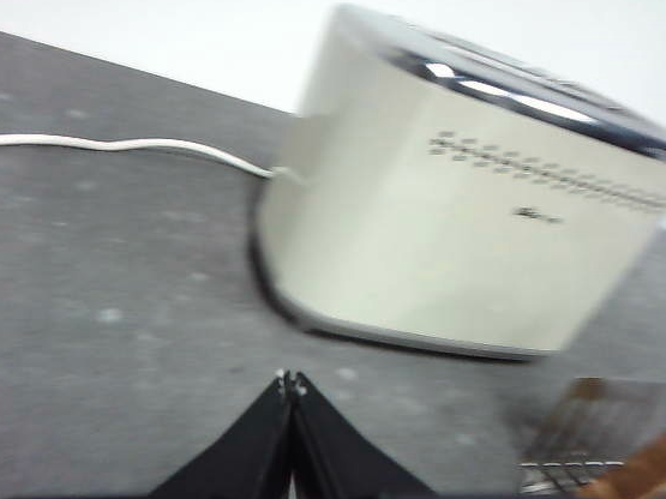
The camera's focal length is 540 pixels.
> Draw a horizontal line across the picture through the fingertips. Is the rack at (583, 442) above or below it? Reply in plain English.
The rack at (583, 442) appears below the fingertips in the picture.
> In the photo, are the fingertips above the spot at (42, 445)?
Yes.
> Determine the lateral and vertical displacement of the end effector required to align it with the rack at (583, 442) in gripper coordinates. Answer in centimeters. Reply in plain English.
The sideways and vertical offset from the gripper's axis to the rack at (583, 442) is 19.4 cm to the right and 15.6 cm down.
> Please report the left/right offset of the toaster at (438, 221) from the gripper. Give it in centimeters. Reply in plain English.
Measured left/right from the fingertips, the toaster at (438, 221) sits 8.3 cm to the right.
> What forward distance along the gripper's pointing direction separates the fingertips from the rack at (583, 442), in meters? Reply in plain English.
Projected onto the approach axis, the distance from the fingertips to the rack at (583, 442) comes to 0.188 m.
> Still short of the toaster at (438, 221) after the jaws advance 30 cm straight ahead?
no
